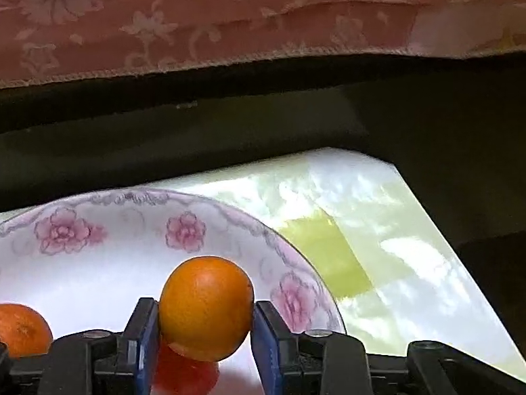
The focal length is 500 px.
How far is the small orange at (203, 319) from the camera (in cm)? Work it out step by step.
True size ~ 3.0 cm
Endpoints: (200, 360), (210, 256)
Size in the image = sqrt((210 - 200)**2 + (360 - 256)**2) = 104 px
Depth = focal length * true size / size in the image = 500 * 3.0 / 104 = 14.4 cm
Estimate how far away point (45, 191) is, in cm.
27.4
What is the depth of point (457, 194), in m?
0.315
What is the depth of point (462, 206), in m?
0.321
